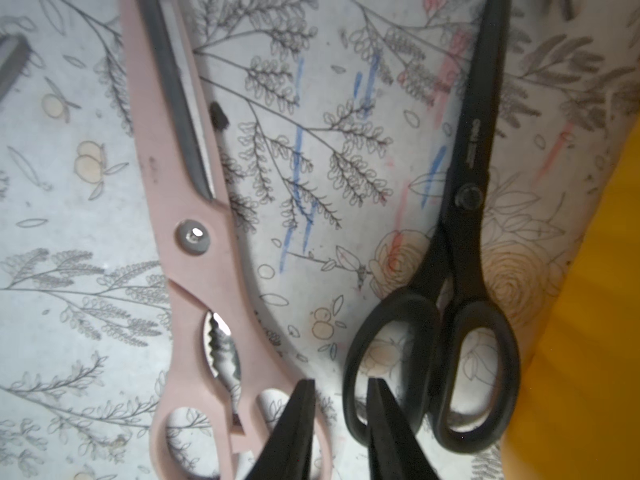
> what is distance of the point at (349, 402) to the camera
Round it.
About 11 centimeters from the camera.
> what is distance of the point at (83, 109) to the camera
Round it.
About 10 centimeters from the camera.
> what is distance of the point at (133, 43) to the camera
Round it.
About 8 centimeters from the camera.
> what is distance of the point at (534, 77) to the camera
Round it.
About 9 centimeters from the camera.
